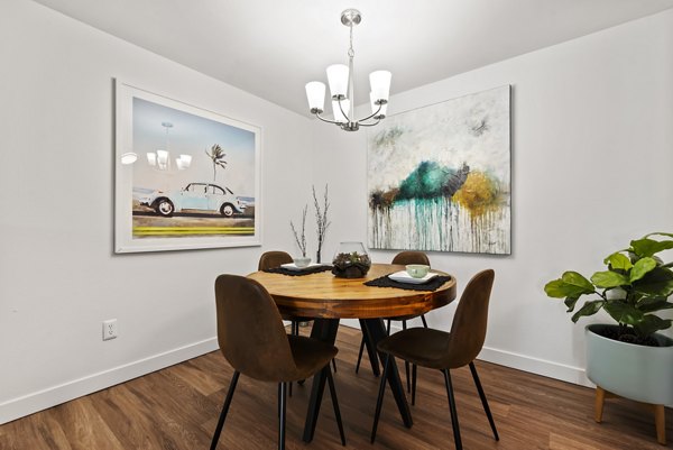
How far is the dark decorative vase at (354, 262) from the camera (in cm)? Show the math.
Edge pixels: (332, 262), (371, 262)
Physical size ≈ 23.1 cm
Size in pixels = 371 − 332 = 39 px
Focal length ≈ 320 px
Distance = focal length × physical size ÷ size in pixels = 320 × 23.1 ÷ 39 = 189.5 cm
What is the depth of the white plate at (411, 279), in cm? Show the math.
Edge pixels: (388, 274), (435, 277)
Physical size ≈ 24.7 cm
Size in pixels = √((435 − 388)² + (277 − 274)²) = 47 px
Distance = focal length × physical size ÷ size in pixels = 320 × 24.7 ÷ 47 = 168.2 cm
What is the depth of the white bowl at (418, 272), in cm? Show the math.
Edge pixels: (406, 269), (430, 270)
Physical size ≈ 12.9 cm
Size in pixels = √((430 − 406)² + (270 − 269)²) = 24 px
Distance = focal length × physical size ÷ size in pixels = 320 × 12.9 ÷ 24 = 172.0 cm
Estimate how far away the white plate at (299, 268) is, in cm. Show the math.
Edge pixels: (281, 265), (322, 266)
Physical size ≈ 27.5 cm
Size in pixels = √((322 − 281)² + (266 − 265)²) = 41 px
Distance = focal length × physical size ÷ size in pixels = 320 × 27.5 ÷ 41 = 214.6 cm
